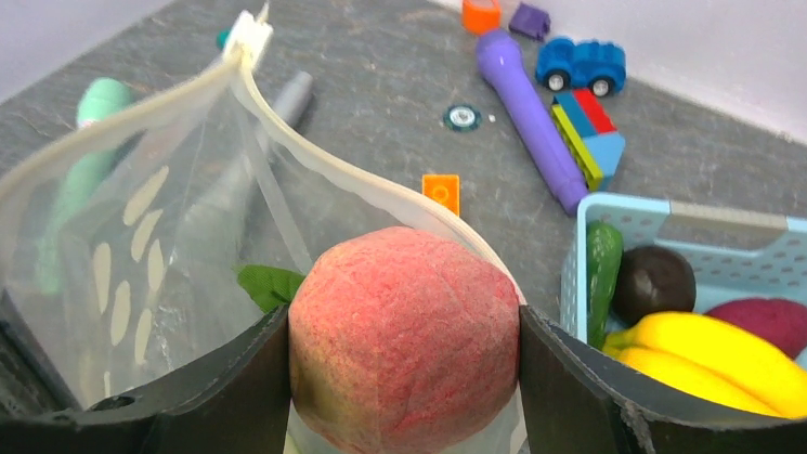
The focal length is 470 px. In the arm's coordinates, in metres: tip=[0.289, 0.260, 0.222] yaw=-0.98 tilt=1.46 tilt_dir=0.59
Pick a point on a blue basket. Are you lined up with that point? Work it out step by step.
Blue basket: pixel (796, 259)
Where the gripper would land if lowered vertically: (408, 314)
Error right in the picture ≈ 0.288 m
Error up in the picture ≈ 0.125 m
Picture right, in the arm's axes = (cos(yaw), sin(yaw)) = (cos(-0.98), sin(-0.98)) = (0.557, -0.830)
Picture up, in the arm's axes = (-sin(yaw), cos(yaw)) = (0.830, 0.557)
Move = error right × picture right + error up × picture up = 0.288 × (0.557, -0.830) + 0.125 × (0.830, 0.557) = (0.264, -0.169) m
New position = tip + move = (0.289, 0.260) + (0.264, -0.169) = (0.553, 0.091) m
Distance to move = √(0.264² + (-0.169)²) = 0.313 m
Lined up (within 0.02 m)? 0.313 ≥ 0.02, so no
